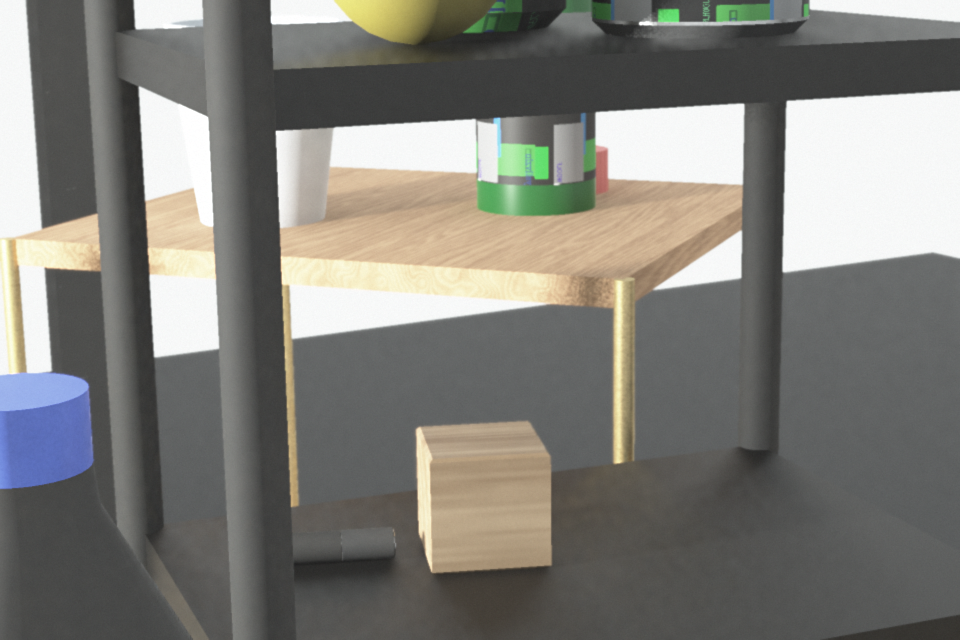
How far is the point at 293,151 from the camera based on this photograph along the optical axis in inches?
32.92

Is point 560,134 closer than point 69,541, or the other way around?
point 69,541

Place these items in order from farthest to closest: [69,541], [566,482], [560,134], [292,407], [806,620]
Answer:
[292,407]
[560,134]
[566,482]
[806,620]
[69,541]

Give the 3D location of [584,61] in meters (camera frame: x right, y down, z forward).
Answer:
(0.027, -0.068, 0.468)

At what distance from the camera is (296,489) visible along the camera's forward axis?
110.6cm

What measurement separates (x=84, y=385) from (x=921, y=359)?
4.978 m

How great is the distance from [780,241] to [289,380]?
45.5 centimetres

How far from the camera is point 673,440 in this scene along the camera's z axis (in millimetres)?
4409

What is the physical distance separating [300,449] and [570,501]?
3758mm

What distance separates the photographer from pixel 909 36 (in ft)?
1.695

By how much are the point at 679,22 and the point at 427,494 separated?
0.179m

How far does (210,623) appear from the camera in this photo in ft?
1.815

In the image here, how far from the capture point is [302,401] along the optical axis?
4.813 meters

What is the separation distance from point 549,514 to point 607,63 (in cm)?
17.8

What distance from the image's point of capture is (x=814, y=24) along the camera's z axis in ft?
1.887

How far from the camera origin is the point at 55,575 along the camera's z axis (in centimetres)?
35.6

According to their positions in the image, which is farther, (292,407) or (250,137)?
(292,407)

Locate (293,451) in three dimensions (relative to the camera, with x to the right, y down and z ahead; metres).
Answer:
(-0.115, 0.081, 1.099)

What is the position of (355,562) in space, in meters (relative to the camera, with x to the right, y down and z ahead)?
(-0.042, 0.082, 0.603)

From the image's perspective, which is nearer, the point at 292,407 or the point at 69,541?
the point at 69,541

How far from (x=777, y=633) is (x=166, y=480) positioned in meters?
3.720

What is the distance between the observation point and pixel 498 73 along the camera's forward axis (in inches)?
18.12

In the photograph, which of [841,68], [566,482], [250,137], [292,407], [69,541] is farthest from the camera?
[292,407]
